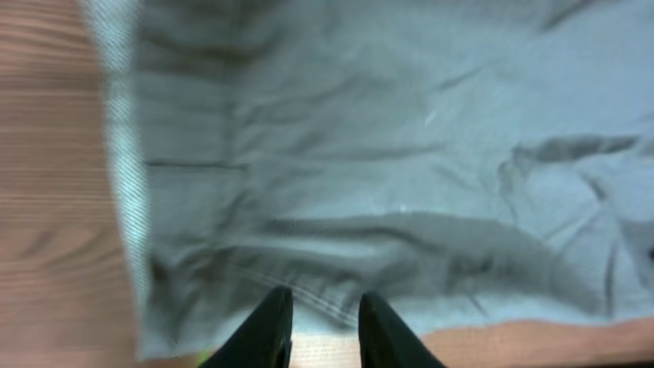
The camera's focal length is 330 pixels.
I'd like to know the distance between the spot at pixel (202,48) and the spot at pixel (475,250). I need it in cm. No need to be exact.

21 centimeters

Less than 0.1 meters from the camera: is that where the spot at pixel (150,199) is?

nope

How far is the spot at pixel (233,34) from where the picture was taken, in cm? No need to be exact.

14 centimeters

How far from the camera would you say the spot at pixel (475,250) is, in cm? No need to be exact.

23 centimeters

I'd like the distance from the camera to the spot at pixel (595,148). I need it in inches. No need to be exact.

8 inches

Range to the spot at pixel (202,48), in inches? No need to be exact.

6 inches

